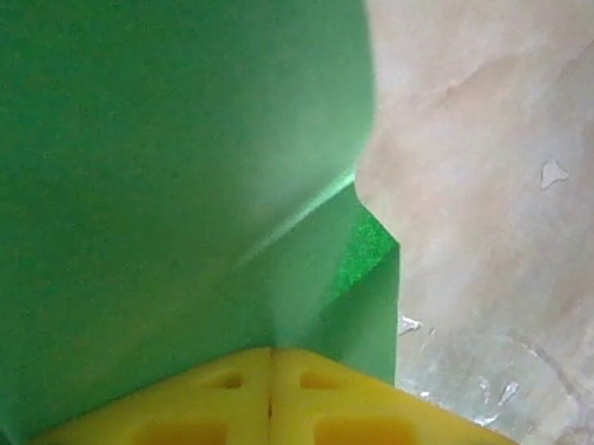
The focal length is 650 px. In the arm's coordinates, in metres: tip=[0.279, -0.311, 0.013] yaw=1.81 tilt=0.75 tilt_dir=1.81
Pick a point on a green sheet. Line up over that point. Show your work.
Green sheet: pixel (60, 73)
Where the gripper would land: (268, 380)
Gap right in the picture ≈ -0.025 m
Gap up in the picture ≈ 0.052 m
Picture right, in the arm's axes = (cos(yaw), sin(yaw)) = (cos(1.81), sin(1.81)) = (-0.237, 0.972)
Picture up, in the arm's axes = (-sin(yaw), cos(yaw)) = (-0.972, -0.237)
Move = gap right × picture right + gap up × picture up = -0.025 × (-0.237, 0.972) + 0.052 × (-0.972, -0.237) = (-0.045, -0.037) m
New position = tip + move = (0.279, -0.311) + (-0.045, -0.037) = (0.234, -0.348) m
Length of the move = √((-0.045)² + (-0.037)²) = 0.058 m
Lined up to begin with (within 0.02 m)? 0.058 ≥ 0.02, so no
